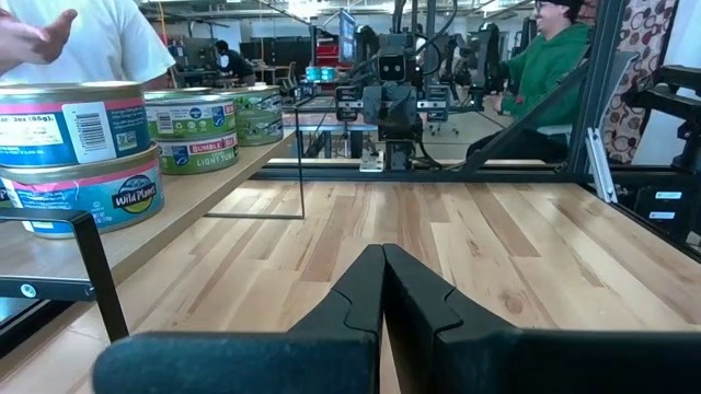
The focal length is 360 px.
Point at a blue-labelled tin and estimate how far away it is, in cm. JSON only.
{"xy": [71, 124], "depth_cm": 18.7}
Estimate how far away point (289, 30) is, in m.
3.516
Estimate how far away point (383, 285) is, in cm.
8.1
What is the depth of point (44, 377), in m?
0.298
